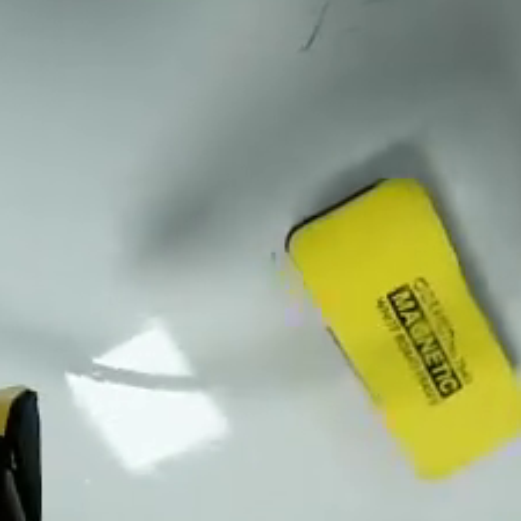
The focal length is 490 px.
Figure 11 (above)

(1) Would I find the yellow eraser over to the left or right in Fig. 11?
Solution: right
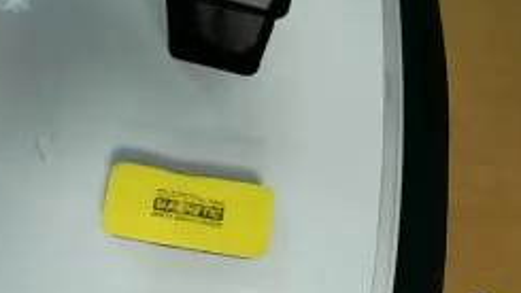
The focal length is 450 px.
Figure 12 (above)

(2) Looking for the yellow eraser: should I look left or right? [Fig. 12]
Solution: left
